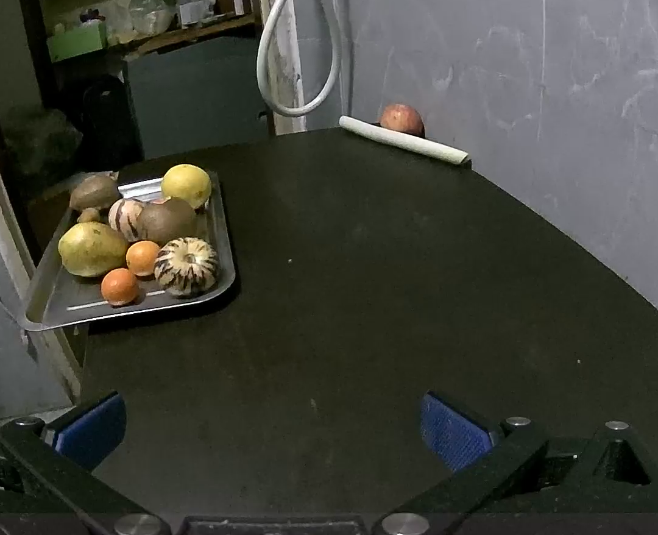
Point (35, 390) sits 112.2 cm from the camera.
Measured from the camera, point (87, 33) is 163.5 cm away.
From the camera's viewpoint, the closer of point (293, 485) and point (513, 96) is point (293, 485).
